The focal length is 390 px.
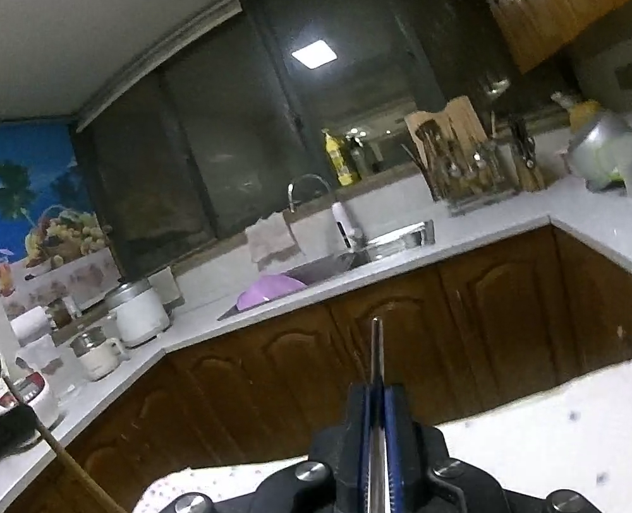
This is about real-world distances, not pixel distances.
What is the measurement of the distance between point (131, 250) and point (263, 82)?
4.178ft

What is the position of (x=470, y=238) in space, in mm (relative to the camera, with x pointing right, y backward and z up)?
(434, -1042, 57)

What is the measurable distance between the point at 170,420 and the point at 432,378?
0.975 m

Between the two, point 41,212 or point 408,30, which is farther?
point 41,212

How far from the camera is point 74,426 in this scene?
0.936 metres

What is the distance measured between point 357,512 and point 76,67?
7.682 ft

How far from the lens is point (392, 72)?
1.641 m

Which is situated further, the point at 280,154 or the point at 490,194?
the point at 280,154

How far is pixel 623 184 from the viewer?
829mm

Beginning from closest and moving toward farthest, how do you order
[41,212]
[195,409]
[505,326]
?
[505,326]
[195,409]
[41,212]

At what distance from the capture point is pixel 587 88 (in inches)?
50.83

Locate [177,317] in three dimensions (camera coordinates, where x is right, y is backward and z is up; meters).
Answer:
(-0.738, -1.956, -0.307)

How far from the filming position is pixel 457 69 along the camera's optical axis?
1.535 metres

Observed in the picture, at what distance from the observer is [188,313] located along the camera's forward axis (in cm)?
192.5

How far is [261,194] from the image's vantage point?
194.2 cm

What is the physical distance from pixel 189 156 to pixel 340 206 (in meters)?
1.002

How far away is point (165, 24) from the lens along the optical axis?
5.625 ft
